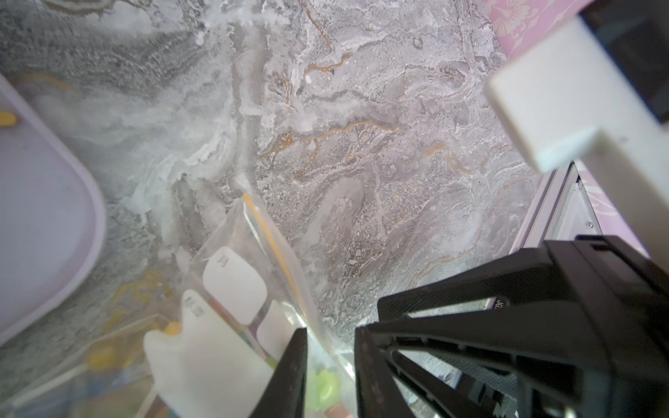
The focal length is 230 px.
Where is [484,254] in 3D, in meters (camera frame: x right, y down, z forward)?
(0.153, 0.046, 0.234)

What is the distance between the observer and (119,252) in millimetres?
103

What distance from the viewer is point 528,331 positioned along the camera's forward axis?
7.0cm

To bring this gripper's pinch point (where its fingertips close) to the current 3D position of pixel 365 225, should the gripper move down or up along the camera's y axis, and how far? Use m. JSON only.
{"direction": "up", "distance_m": 0.037}

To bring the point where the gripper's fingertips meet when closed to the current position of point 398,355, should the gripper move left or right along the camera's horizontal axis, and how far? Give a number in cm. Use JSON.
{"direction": "right", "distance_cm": 3.1}

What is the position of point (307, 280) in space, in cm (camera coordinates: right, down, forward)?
(-1.5, 4.3, 14.3)

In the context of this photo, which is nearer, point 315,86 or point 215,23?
point 215,23

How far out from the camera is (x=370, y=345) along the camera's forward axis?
8.2 centimetres

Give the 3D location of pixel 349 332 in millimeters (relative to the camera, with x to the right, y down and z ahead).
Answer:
(11, 78, 154)

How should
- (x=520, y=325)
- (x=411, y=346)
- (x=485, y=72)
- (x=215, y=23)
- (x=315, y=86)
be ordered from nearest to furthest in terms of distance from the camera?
(x=520, y=325) < (x=411, y=346) < (x=215, y=23) < (x=315, y=86) < (x=485, y=72)

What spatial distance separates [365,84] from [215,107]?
0.359ft

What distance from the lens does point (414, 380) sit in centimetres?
10.2

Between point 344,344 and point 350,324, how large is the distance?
0.012 meters

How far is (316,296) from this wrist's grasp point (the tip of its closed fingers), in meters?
0.051

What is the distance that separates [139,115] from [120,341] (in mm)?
95

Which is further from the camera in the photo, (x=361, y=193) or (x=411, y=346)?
(x=361, y=193)

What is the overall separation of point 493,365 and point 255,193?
0.406 ft

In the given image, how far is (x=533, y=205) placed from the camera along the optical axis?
0.960 ft

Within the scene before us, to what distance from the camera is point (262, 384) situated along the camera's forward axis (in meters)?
0.084

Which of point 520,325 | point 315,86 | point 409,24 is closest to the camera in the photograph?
point 520,325

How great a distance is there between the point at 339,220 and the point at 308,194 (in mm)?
27

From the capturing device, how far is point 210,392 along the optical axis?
77mm

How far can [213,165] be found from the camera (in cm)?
12.4

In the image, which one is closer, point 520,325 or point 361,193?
point 520,325

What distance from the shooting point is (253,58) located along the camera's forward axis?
14.0 centimetres

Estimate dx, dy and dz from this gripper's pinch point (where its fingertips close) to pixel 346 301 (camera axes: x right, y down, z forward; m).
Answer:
(0.010, 0.009, 0.060)

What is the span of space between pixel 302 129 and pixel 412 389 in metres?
0.142
